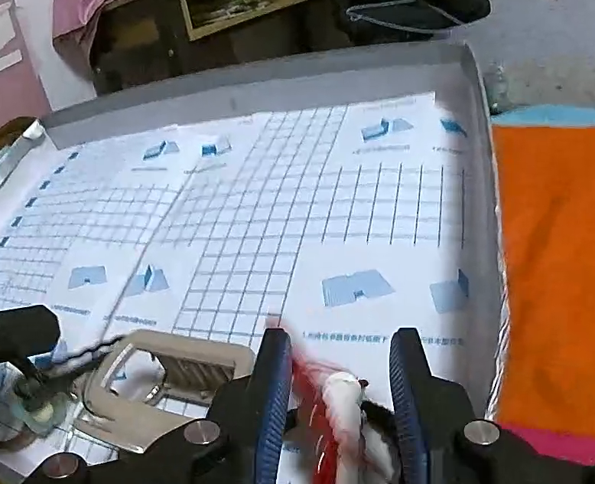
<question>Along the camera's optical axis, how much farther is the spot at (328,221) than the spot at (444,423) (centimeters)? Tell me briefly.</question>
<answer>Close to 11.7 cm.</answer>
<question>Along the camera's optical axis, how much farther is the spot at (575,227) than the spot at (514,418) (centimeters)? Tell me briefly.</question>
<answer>Close to 4.7 cm.</answer>
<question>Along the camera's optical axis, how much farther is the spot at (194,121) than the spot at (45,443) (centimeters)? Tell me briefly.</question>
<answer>Close to 14.4 cm.</answer>
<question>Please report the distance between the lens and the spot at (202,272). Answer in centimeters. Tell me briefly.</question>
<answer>Somewhere near 20.2 cm.</answer>
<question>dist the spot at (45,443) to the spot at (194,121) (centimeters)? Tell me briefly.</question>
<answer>Approximately 21.7 cm.</answer>
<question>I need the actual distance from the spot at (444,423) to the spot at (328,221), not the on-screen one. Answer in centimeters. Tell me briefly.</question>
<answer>approx 12.6 cm</answer>
